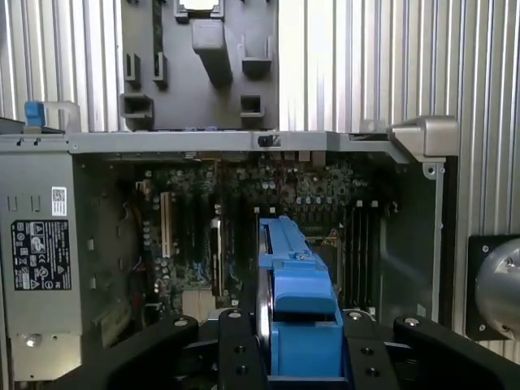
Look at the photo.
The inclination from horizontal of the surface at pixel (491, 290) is 64°.
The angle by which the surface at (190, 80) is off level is 2°.
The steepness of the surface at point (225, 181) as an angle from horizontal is 3°.
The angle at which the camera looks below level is 86°.
